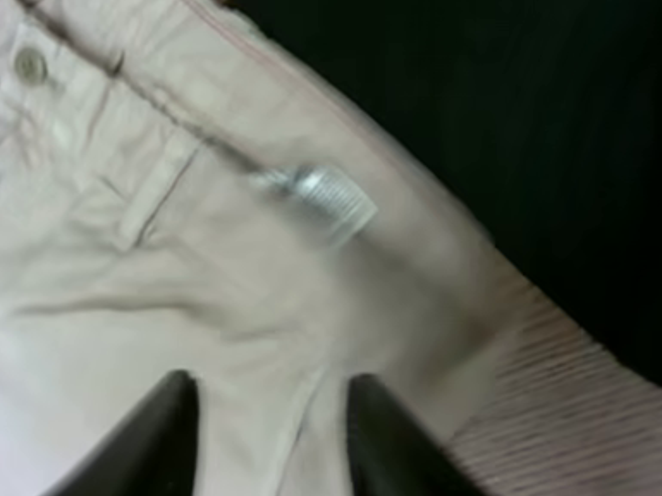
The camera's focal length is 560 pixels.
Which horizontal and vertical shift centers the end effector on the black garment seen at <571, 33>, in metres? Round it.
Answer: right by 0.09 m, up by 0.05 m
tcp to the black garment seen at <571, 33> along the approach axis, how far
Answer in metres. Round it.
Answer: ~0.09 m
